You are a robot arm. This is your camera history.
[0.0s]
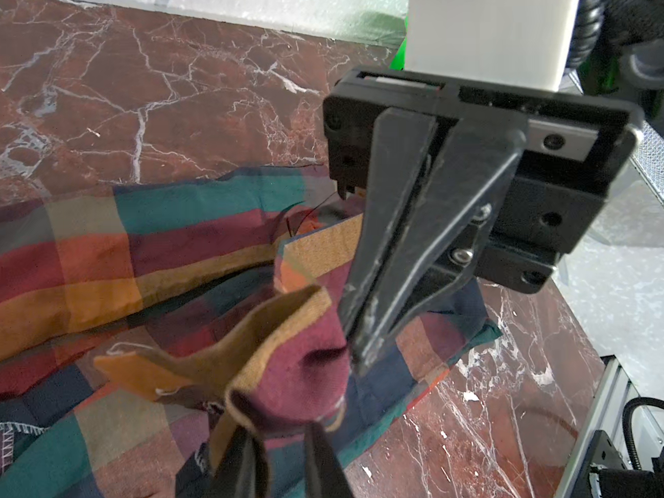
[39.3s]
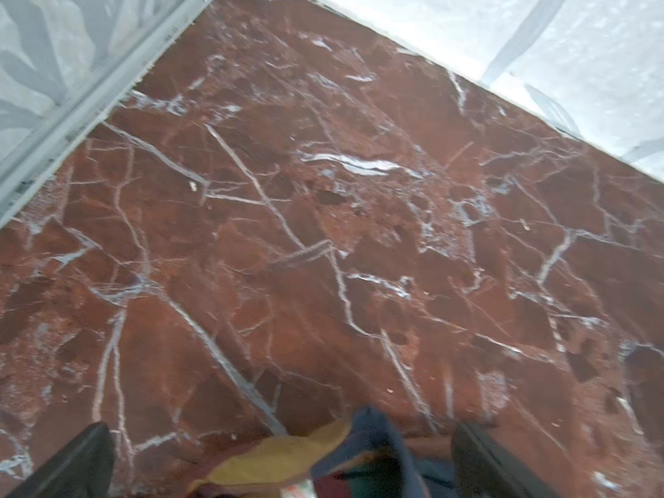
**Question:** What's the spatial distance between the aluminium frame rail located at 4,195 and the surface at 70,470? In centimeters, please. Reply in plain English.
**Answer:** The real-world distance between the aluminium frame rail located at 4,195 and the surface at 70,470 is approximately 27.0 cm.

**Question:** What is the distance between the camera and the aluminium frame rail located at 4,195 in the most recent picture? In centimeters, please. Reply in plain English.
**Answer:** From the lens, the aluminium frame rail located at 4,195 in the most recent picture is about 23.3 cm away.

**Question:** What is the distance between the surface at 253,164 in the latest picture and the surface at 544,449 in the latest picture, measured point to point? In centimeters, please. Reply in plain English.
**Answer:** From the surface at 253,164 in the latest picture to the surface at 544,449 in the latest picture it is 31.5 cm.

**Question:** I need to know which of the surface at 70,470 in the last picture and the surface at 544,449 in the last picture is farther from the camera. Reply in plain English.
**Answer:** Ranking the surface at 70,470 in the last picture and the surface at 544,449 in the last picture by depth, the farther comes out as the surface at 544,449 in the last picture.

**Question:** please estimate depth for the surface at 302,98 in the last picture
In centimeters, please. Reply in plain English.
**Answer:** From the lens, the surface at 302,98 in the last picture is about 35.1 cm away.

